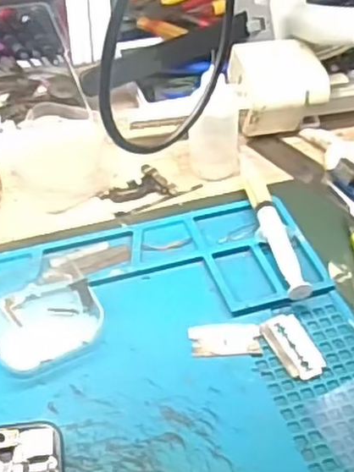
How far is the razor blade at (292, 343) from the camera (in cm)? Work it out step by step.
Edge pixels: (273, 317), (314, 378)
True size ≈ 4.2 cm
Apparent size = √((314 - 273)² + (378 - 317)²) = 73 px
Focal length ≈ 670 px
Distance from the camera = focal length · true size / apparent size = 670 · 4.2 / 73 = 38.5 cm
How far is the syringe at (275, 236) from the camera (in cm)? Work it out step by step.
Edge pixels: (239, 154), (303, 299)
True size ≈ 10.4 cm
Apparent size = √((303 - 239)² + (299 - 154)²) = 158 px
Distance from the camera = focal length · true size / apparent size = 670 · 10.4 / 158 = 44.1 cm
